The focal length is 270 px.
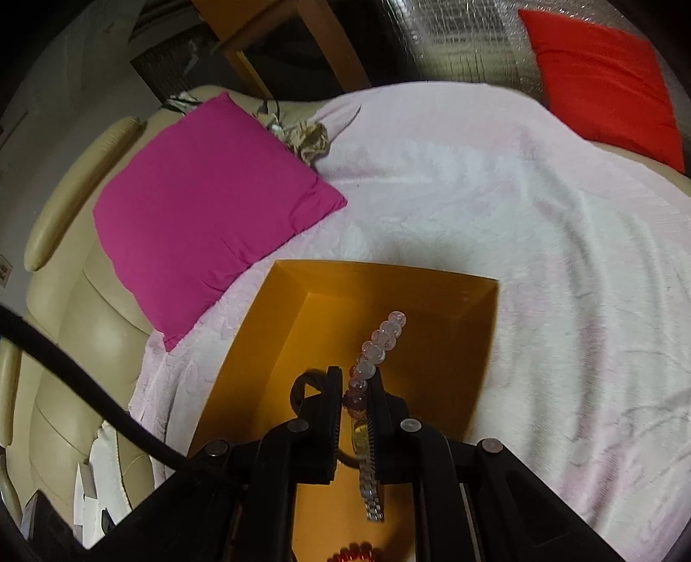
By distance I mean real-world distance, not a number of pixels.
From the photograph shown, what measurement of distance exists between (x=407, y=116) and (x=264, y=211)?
0.278 m

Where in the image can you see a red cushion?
(605,78)

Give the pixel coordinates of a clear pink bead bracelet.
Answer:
[380, 343]

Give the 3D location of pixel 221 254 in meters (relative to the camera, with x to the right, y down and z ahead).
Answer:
(-0.180, -0.069, 0.340)

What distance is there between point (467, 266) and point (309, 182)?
0.865 feet

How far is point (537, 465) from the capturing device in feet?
0.400

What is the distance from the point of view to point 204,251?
0.333 meters

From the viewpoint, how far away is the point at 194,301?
351 mm

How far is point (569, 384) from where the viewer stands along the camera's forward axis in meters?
0.137

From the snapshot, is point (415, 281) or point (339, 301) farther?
point (339, 301)

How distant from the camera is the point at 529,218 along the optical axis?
227 millimetres

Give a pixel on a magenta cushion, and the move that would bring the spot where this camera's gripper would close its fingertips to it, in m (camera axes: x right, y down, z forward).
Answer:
(207, 202), offset (-0.208, -0.184, 0.199)

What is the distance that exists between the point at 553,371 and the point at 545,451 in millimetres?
60

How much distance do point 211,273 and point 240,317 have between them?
8.1 cm

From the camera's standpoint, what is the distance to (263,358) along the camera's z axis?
247 mm

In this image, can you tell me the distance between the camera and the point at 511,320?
0.186 metres

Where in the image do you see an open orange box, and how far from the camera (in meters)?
[436, 384], 0.183 meters

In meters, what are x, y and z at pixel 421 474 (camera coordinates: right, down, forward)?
(0.018, 0.043, 0.055)

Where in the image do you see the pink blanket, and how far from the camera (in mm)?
[539, 241], 208 mm

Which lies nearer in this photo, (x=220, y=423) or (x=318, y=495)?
(x=318, y=495)

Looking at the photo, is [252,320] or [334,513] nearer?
[334,513]

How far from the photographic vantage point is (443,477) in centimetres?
5.2
